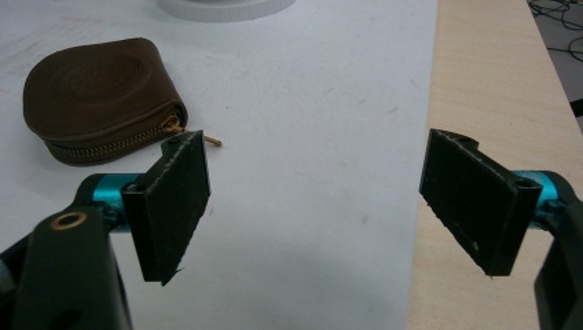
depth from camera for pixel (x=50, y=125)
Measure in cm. 16cm
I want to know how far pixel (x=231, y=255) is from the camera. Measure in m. 0.14m
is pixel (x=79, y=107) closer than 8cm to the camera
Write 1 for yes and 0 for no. 0
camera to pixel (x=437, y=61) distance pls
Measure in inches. 11in
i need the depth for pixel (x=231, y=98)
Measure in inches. 9in
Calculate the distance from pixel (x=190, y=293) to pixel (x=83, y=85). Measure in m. 0.15m
